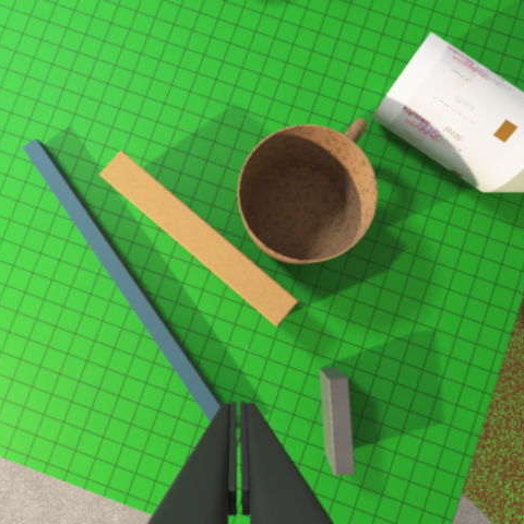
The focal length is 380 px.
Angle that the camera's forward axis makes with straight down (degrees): 4
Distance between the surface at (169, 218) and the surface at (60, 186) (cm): 10.7
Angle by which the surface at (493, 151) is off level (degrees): 44
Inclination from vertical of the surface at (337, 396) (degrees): 90
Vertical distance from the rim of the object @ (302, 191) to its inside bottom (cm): 7.1
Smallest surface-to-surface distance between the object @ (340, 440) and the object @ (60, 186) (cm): 7.0
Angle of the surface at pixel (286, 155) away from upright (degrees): 4
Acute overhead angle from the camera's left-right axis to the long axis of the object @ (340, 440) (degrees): 87
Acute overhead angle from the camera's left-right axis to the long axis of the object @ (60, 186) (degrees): 54
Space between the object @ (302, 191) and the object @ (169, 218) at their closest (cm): 1.2
